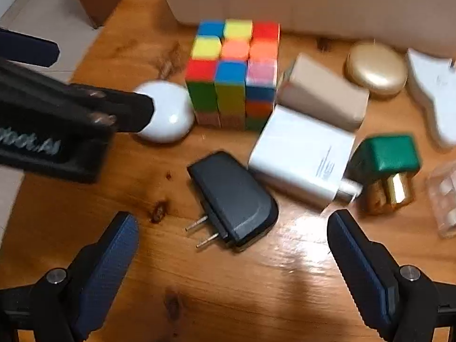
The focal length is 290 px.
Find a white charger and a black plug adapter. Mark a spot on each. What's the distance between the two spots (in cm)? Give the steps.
White charger: pixel (301, 157), depth ≈ 16.7 cm
Black plug adapter: pixel (235, 200), depth ≈ 16.3 cm
Offset across the image ≈ 4.5 cm
Depth offset = 16.7 - 16.3 = 0.4 cm
Total distance = sqrt(offset across the image^2 + depth offset^2) = sqrt(4.5^2 + 0.4^2) = 4.5 cm
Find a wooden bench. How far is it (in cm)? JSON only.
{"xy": [277, 322], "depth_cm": 14.7}
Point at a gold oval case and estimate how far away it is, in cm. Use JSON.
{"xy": [376, 70], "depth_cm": 20.8}
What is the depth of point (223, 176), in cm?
17.0
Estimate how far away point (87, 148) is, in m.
0.09
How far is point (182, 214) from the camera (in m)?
0.18
